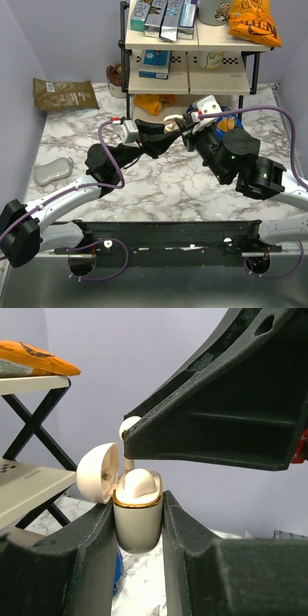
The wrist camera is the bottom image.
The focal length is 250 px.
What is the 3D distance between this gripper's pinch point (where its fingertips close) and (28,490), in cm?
39.6

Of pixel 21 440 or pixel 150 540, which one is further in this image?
pixel 21 440

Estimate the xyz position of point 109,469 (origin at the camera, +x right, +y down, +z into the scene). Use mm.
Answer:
(-23, 4, 130)

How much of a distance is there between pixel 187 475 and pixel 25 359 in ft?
1.733

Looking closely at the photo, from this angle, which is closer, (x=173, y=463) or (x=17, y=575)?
(x=17, y=575)

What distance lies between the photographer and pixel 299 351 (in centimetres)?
10.6

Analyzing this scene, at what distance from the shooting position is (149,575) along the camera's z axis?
580mm

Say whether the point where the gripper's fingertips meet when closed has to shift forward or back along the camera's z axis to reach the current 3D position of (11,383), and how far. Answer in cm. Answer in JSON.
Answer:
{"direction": "forward", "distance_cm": 22.2}

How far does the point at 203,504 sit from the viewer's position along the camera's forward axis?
784 mm

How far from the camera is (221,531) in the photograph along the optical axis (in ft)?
2.538

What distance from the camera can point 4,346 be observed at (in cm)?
36.4

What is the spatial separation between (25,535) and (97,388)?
47.4 cm

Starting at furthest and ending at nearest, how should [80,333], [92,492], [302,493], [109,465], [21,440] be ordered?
[80,333], [302,493], [21,440], [109,465], [92,492]

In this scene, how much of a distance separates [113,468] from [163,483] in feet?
2.237

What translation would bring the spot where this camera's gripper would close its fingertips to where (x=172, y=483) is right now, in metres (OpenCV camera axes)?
(0.066, 0.048, 0.649)

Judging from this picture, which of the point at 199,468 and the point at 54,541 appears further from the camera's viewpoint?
the point at 199,468

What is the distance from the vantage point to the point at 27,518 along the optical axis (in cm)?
67.7

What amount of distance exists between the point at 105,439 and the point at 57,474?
0.309 metres

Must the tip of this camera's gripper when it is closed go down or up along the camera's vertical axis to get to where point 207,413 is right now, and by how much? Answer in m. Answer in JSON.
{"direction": "up", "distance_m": 0.043}

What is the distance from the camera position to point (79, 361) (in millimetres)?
772

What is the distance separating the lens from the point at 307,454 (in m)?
0.121

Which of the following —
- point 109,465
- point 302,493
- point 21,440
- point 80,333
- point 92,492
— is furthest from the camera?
point 80,333

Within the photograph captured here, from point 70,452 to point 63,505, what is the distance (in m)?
0.189

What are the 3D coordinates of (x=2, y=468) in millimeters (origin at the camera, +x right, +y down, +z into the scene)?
(-355, 16, 579)

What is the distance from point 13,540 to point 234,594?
743mm

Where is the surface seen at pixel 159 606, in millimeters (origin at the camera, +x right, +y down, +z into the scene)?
(11, 295, 505)

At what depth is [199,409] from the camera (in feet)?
0.387
